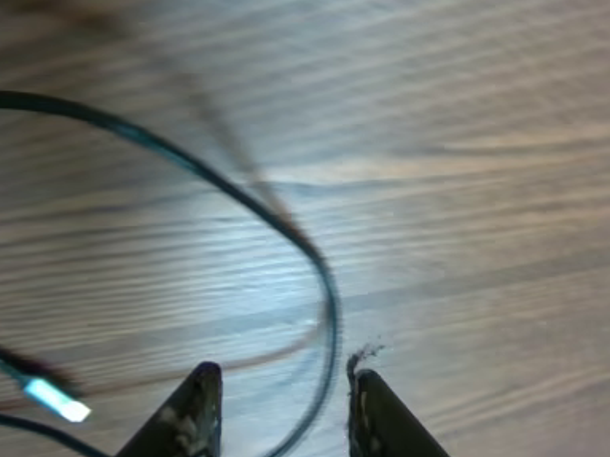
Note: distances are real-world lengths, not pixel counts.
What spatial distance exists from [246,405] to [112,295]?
9.8 centimetres

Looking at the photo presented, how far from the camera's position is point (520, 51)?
0.194 m

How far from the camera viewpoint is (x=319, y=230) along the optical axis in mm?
220

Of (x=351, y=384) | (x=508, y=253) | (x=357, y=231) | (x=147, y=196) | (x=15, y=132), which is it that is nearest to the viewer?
(x=15, y=132)

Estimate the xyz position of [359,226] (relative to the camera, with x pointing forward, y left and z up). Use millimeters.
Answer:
(224, -23, 1)

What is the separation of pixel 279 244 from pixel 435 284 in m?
0.082

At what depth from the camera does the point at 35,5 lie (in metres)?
0.154

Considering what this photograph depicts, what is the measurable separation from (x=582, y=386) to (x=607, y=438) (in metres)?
0.073

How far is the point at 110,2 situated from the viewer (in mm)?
158

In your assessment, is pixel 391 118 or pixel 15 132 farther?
pixel 391 118

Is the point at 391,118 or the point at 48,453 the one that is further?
the point at 48,453

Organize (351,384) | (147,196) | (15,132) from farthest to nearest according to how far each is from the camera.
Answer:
(351,384), (147,196), (15,132)

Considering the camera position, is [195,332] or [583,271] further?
[583,271]

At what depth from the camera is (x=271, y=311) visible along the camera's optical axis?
0.240 m

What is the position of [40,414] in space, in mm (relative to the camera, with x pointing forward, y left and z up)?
(246, 126, -89)

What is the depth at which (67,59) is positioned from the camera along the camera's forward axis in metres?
0.164

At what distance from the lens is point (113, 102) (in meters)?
0.175

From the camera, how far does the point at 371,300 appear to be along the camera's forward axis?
0.249 metres

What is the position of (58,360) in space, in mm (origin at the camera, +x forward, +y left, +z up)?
(231, 111, -59)

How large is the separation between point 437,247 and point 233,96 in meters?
0.117

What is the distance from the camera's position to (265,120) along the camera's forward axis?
189 mm

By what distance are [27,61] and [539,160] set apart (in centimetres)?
20.1

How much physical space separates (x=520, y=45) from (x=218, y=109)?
115mm
